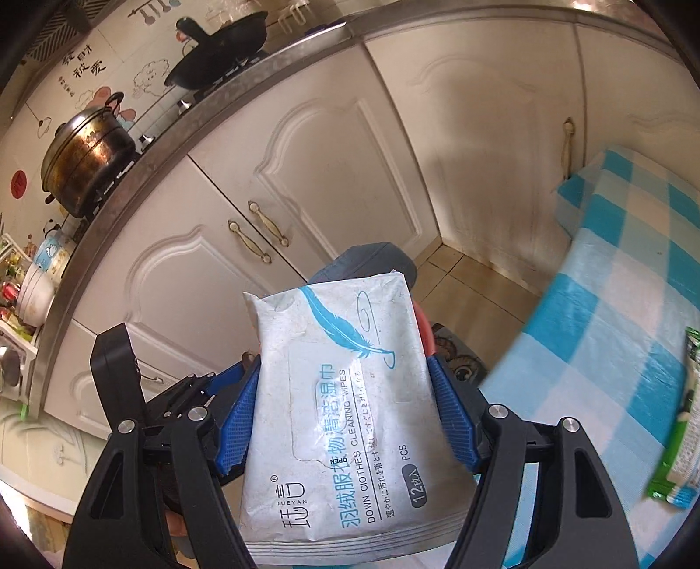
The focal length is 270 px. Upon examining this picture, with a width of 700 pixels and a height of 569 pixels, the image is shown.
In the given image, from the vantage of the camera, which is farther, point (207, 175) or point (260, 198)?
point (260, 198)

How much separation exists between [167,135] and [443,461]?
48.9 centimetres

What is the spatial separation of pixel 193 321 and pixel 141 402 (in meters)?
0.465

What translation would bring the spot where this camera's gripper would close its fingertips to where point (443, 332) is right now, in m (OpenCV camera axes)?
(0.177, 0.045, 0.373)

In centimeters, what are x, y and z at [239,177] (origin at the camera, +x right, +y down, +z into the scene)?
(-20.4, -20.4, 42.7)

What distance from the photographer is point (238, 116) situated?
1.193 feet

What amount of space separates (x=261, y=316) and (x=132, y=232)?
1.407 feet

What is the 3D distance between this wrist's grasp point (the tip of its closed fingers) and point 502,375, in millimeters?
91

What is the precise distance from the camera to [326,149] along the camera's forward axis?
492 millimetres

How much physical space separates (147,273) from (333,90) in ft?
1.654

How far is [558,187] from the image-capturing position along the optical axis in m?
0.337

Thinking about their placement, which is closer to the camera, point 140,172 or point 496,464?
point 496,464

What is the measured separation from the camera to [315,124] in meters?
0.449

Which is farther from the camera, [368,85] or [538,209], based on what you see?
[368,85]

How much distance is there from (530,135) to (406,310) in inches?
16.30

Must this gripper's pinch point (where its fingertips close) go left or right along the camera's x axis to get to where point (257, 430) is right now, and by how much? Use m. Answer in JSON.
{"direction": "left", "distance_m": 0.036}

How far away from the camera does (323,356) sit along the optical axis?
0.360ft

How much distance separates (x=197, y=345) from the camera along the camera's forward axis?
0.541 m

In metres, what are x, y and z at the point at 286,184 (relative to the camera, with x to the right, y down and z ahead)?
(-0.128, -0.207, 0.487)

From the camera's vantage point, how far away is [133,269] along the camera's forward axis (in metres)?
0.380

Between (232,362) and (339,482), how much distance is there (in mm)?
641

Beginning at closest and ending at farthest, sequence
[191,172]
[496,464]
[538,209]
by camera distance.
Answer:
[496,464], [191,172], [538,209]

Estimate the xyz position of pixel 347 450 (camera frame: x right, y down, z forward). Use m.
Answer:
(-0.002, 0.056, 0.082)

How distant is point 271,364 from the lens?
0.106 meters

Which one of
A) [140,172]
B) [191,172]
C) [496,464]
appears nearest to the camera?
[496,464]

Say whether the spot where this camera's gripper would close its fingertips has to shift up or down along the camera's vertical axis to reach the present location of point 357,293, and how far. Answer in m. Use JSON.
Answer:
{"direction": "up", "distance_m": 0.035}

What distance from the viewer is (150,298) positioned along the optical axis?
42.6cm
